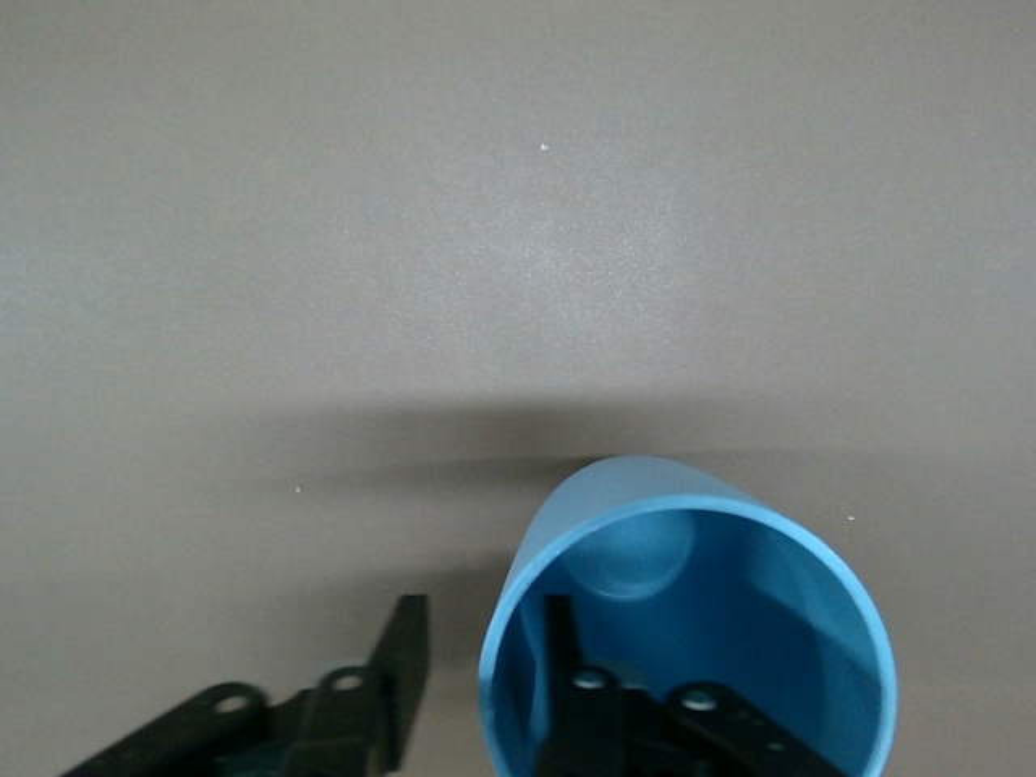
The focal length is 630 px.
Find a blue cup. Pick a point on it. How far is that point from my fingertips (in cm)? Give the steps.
Where the fingertips would meet: at (483, 632), depth: about 16.4 cm
Blue cup: at (692, 583), depth: about 21.6 cm
Ahead = object depth - fingertip depth = 21.6 - 16.4 = 5.2 cm
Right of the fingertips: about 6.9 cm
Down from the fingertips: about 0.3 cm
Distance = sqrt(ahead^2 + right^2 + down^2) = sqrt(5.2^2 + 6.9^2 + 0.3^2) = 8.6 cm
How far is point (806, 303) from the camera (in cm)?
21.1
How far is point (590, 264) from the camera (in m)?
0.210
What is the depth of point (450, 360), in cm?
21.4
